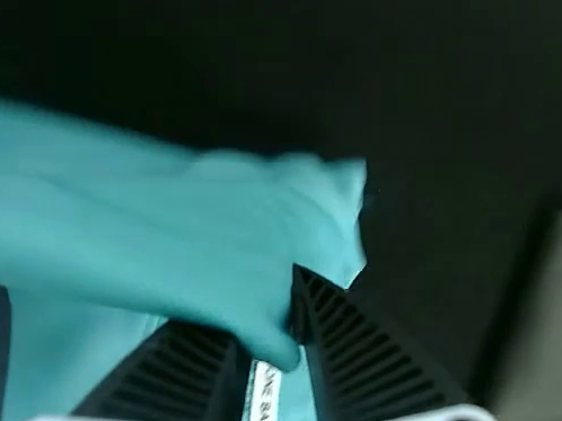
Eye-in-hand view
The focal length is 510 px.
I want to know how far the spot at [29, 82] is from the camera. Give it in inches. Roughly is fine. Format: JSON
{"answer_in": 8}

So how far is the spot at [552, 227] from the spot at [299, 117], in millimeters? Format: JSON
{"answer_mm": 126}

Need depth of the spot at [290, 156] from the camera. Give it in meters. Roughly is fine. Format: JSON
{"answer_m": 0.22}

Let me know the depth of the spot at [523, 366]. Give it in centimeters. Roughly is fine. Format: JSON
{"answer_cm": 21}

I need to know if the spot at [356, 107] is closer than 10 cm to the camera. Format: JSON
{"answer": false}

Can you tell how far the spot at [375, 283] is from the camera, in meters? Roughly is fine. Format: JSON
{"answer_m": 0.21}

